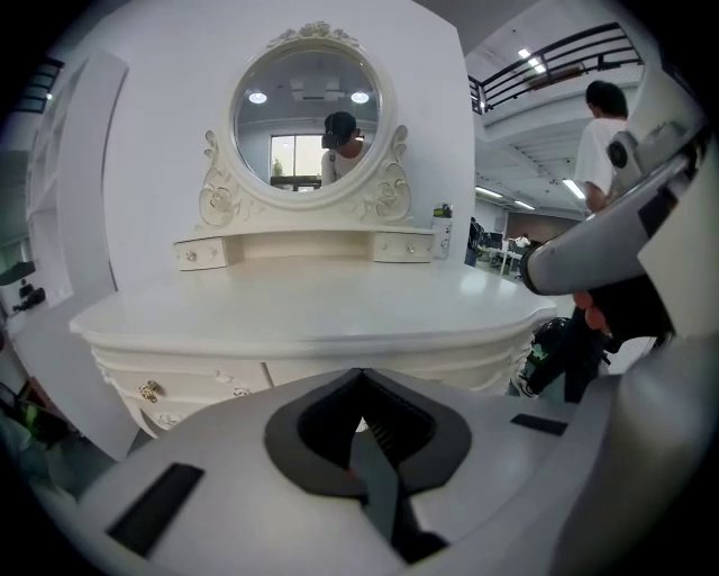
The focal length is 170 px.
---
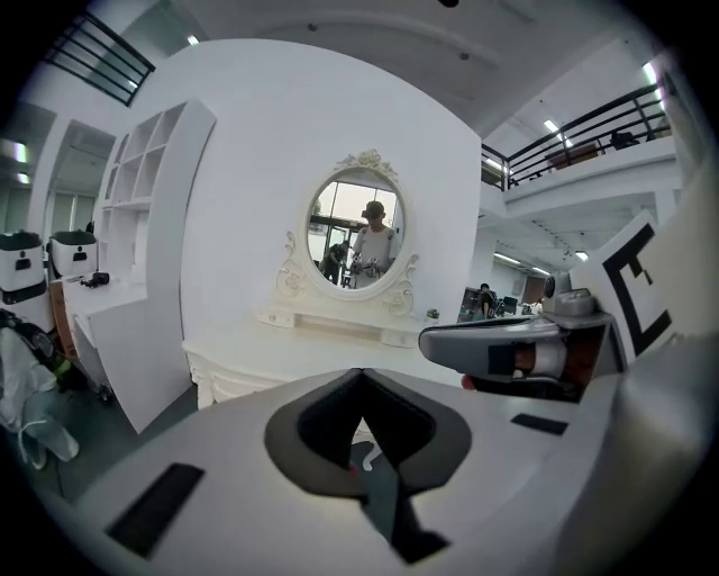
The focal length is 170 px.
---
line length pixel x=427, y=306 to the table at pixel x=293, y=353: 645 mm
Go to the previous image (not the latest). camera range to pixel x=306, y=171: 436 mm
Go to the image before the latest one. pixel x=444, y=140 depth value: 454 mm
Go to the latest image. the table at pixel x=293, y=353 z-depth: 513 mm
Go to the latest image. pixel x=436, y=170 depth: 711 mm
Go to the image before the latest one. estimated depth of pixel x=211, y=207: 377 mm
